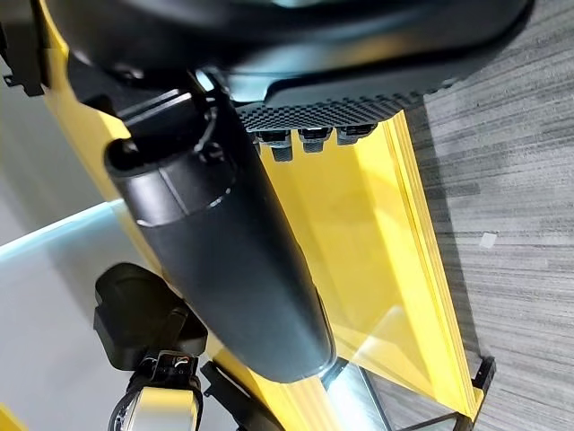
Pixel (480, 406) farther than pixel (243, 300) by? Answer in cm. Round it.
~65cm
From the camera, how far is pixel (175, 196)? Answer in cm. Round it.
~6cm
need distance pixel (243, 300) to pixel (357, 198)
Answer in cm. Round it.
~56cm
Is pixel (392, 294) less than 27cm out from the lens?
no
